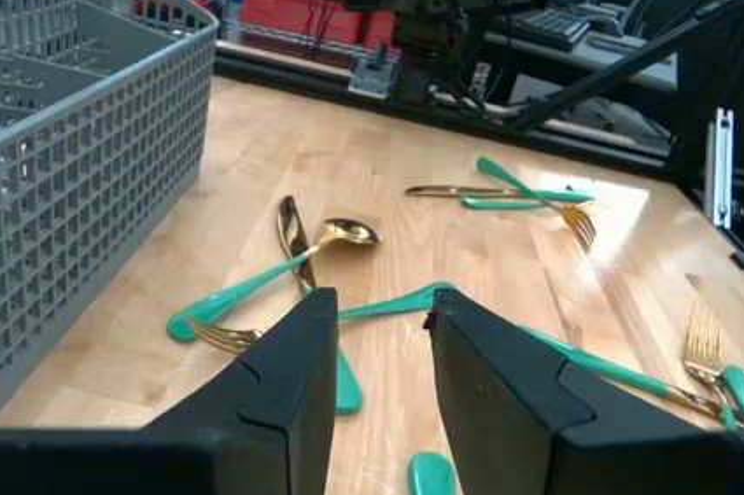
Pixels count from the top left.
1. If the teal handle seen at (429, 466) were shoved sideways into the green handle seen at (737, 378), which side of the teal handle seen at (429, 466) would take the hit, left or right, as the camera sees it?
Right.
2. Someone faces the lens and wants the green handle seen at (737, 378). Starting from the teal handle seen at (429, 466), which way should they reach, their right or left?
Left.
